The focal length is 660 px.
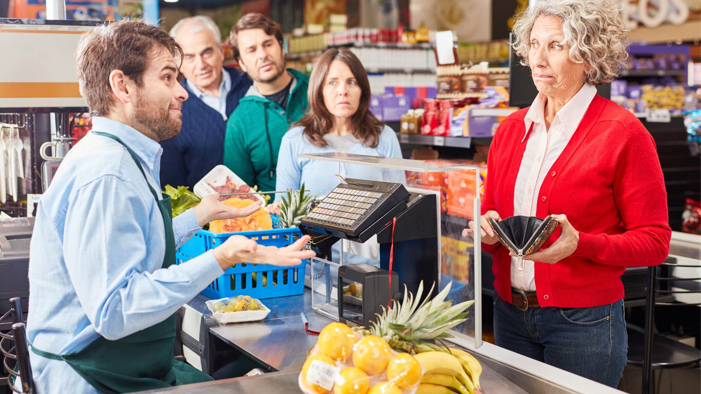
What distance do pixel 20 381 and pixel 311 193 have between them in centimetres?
164

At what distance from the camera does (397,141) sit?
3594mm

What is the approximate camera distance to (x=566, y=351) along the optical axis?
2094mm

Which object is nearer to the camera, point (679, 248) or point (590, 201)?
point (590, 201)

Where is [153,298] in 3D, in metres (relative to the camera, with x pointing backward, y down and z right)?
(-1.55, 0.24, -0.46)

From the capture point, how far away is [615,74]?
216 centimetres

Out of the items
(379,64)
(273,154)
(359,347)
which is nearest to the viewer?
(359,347)

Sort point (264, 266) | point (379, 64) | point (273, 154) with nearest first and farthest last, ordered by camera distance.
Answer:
point (264, 266), point (273, 154), point (379, 64)

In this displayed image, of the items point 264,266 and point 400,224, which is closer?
point 400,224

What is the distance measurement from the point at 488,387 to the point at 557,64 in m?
1.05

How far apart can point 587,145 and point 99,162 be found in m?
1.43

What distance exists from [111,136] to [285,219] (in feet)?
3.19

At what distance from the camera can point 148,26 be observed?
1.81m

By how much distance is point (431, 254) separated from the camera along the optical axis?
189 cm

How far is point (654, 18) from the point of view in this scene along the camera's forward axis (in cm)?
992

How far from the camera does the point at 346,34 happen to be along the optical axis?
770cm

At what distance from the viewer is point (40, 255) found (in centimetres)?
169

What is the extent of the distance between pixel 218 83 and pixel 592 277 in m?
2.88

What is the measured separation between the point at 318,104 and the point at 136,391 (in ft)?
6.84

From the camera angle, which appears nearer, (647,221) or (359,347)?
(359,347)

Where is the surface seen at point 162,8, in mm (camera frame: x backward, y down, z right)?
(-12133, -3457, -3437)

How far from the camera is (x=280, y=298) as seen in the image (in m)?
2.57

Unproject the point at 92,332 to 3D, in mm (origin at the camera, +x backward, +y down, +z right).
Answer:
(-1658, 338, -645)
